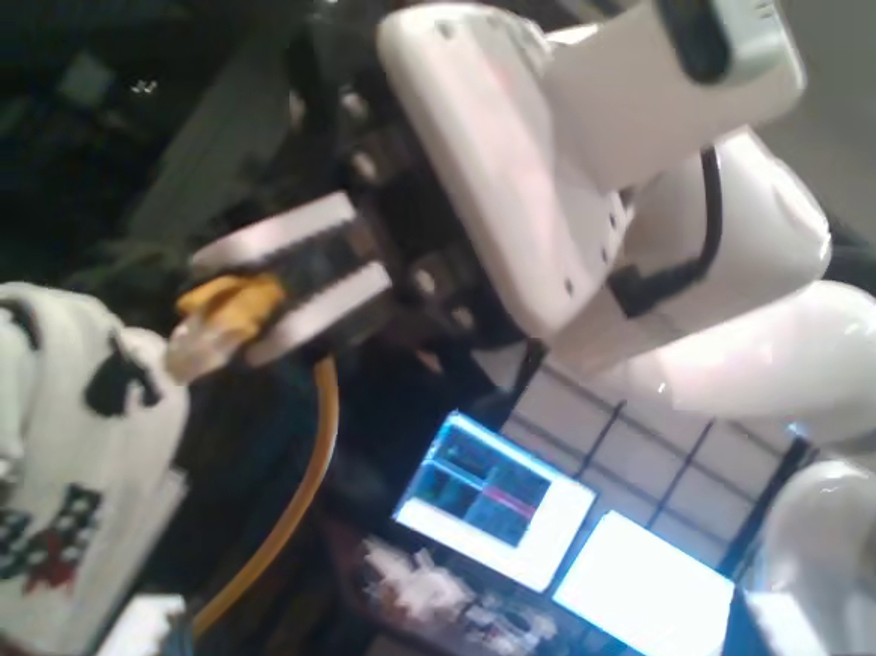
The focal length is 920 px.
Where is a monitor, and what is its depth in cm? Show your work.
Pixel: (480, 496)
Endpoints: (421, 464), (571, 542)
Apparent size = sqrt((571 - 421)^2 + (542 - 464)^2) = 169 px
Actual size: about 44.3 cm
Depth = focal length * actual size / apparent size = 920 * 44.3 / 169 = 241.2 cm
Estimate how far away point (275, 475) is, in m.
2.83
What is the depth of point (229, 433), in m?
2.82
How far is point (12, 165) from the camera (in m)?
3.28
